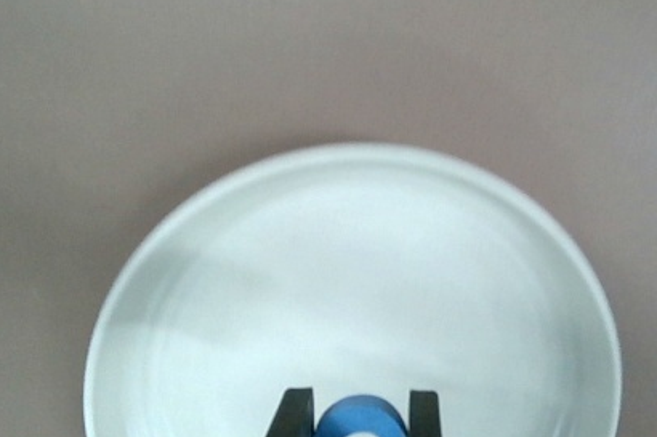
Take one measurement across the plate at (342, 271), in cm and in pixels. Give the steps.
Physical size ≈ 18.4 cm
Edges: (98, 318), (611, 318)
Apparent size = 611 − 98 = 513 px
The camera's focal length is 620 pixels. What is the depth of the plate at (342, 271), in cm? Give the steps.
Depth = focal length × physical size ÷ apparent size = 620 × 18.4 ÷ 513 = 22.2 cm
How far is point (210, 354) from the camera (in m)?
0.238
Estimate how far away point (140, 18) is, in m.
0.221
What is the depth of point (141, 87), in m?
0.225
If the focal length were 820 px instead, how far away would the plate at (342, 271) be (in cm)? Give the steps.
Depth = focal length × physical size ÷ apparent size = 820 × 18.4 ÷ 513 = 29.4 cm
